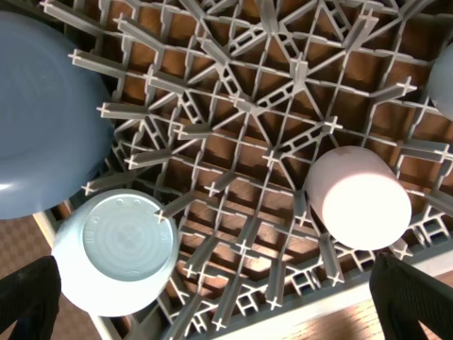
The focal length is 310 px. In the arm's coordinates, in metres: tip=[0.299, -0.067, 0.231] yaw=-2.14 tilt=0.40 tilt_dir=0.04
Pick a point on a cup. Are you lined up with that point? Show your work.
Cup: pixel (356, 192)
Where the gripper would land: (271, 180)
Error right in the image ≈ 0.064 m
Error up in the image ≈ 0.008 m (measured in the arm's xy plane; from this camera angle, the point appears below the landing spot)
Image right, in the arm's axes = (cos(yaw), sin(yaw)) = (cos(-2.14), sin(-2.14)) = (-0.539, -0.842)
Image up, in the arm's axes = (-sin(yaw), cos(yaw)) = (0.842, -0.539)
Move = error right × image right + error up × image up = 0.064 × (-0.539, -0.842) + 0.008 × (0.842, -0.539) = (-0.028, -0.058) m
Target = tip + move = (0.299, -0.067) + (-0.028, -0.058) = (0.271, -0.125) m
Distance to move = √((-0.028)² + (-0.058)²) = 0.064 m
Lined up (within 0.02 m)? 0.064 ≥ 0.02, so no
